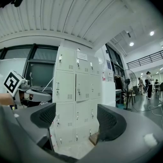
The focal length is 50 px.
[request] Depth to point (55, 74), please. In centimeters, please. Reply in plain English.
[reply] The estimated depth of point (55, 74) from the camera is 59.8 cm.
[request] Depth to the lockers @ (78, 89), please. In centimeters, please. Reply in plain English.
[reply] The estimated depth of the lockers @ (78, 89) from the camera is 71.9 cm.
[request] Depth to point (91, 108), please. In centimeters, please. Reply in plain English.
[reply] The estimated depth of point (91, 108) from the camera is 79.8 cm.
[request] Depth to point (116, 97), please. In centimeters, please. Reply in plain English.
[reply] The estimated depth of point (116, 97) from the camera is 167.2 cm.
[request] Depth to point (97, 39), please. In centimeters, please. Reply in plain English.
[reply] The estimated depth of point (97, 39) from the camera is 144.6 cm.
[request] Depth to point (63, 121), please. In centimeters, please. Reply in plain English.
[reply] The estimated depth of point (63, 121) from the camera is 55.1 cm.
